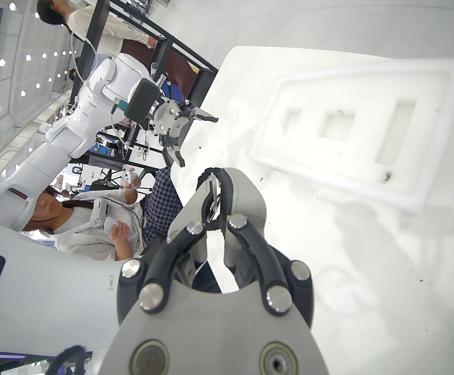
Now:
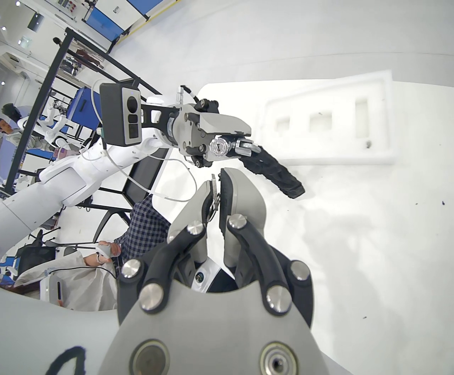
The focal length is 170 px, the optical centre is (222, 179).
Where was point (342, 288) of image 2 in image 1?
hidden
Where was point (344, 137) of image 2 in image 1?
[359, 156]
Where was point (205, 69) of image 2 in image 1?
[261, 16]
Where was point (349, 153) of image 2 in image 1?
[356, 182]
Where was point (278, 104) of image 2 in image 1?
[294, 89]
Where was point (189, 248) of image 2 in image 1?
on the gripper
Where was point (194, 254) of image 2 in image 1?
on the gripper
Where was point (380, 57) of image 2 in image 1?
out of view
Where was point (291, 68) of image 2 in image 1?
[366, 19]
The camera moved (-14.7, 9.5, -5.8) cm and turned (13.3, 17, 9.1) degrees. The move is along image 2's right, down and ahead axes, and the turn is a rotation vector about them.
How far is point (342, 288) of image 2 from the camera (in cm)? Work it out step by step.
Match in image 1: hidden, so can't triangulate
Depth: about 31.7 cm
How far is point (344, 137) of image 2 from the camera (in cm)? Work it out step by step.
Match in image 1: (359, 156)
Lens distortion: too large to triangulate
Depth: about 36.1 cm
